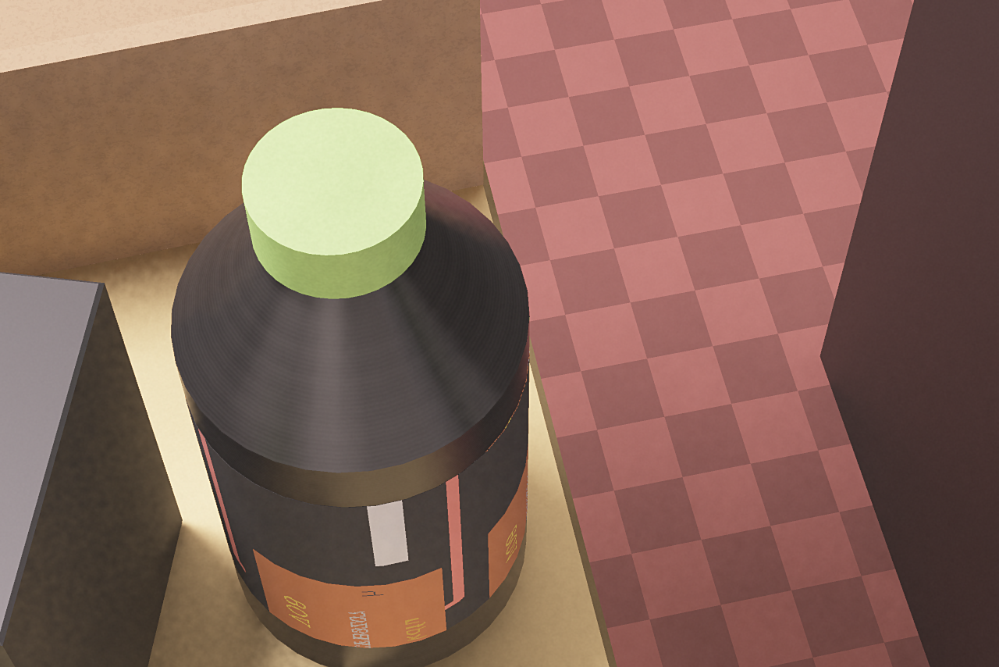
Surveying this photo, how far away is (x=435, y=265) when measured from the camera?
332mm

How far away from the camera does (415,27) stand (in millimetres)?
428

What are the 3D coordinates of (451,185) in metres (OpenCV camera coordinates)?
(-0.012, -0.037, 0.481)

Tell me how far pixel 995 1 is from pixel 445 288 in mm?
761

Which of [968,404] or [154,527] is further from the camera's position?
[968,404]

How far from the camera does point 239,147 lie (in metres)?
0.448

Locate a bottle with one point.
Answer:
[360, 395]

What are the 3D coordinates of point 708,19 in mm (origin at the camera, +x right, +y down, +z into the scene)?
(182, -273, 1674)

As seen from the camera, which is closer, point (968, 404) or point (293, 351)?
point (293, 351)

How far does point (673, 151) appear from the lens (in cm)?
160.0

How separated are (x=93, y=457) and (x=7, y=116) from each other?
0.100 m

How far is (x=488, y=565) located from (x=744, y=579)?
102.6cm

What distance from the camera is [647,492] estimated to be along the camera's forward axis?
1434 millimetres

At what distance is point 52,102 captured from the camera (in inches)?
16.51

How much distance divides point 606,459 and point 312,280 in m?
1.142

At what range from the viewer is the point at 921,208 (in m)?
1.200

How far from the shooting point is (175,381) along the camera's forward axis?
454 mm

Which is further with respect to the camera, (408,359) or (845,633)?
(845,633)
